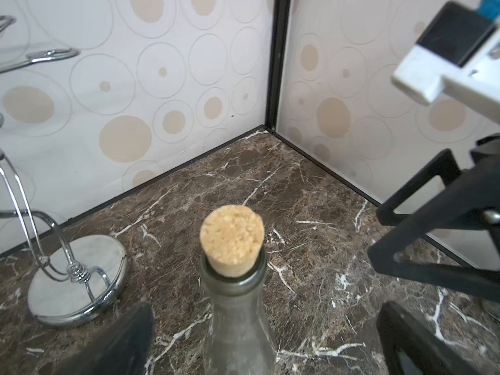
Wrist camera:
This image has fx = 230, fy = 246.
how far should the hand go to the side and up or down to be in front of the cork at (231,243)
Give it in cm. left by 1.1, up by 3.7
